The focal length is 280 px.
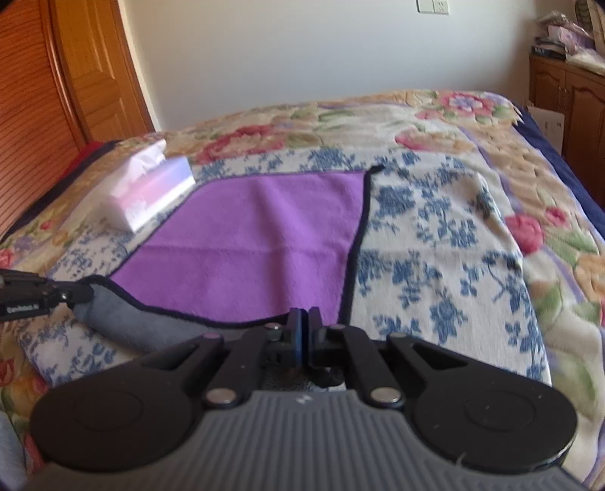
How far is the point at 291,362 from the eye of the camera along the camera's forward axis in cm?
9.1

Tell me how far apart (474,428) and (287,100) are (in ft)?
5.514

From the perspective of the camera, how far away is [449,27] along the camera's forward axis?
944mm

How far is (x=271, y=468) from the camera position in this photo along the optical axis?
0.036 m

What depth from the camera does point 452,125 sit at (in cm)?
53.5

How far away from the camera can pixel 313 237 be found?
0.878 feet

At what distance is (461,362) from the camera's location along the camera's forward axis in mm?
64

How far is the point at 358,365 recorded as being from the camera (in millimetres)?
69

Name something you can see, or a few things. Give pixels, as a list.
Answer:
- wooden door (87, 68)

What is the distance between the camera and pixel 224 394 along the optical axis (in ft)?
0.180

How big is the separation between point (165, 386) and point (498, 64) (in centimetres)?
173.5

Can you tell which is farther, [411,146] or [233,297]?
[411,146]

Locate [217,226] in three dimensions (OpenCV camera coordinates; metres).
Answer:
(-0.103, -0.025, 0.320)

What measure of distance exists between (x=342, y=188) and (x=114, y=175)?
699 mm

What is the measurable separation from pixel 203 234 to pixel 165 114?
1846 millimetres

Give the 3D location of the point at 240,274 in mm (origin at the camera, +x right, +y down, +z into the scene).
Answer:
(-57, 24, 246)

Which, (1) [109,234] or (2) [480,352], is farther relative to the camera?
(1) [109,234]

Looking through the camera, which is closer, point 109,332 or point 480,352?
point 480,352
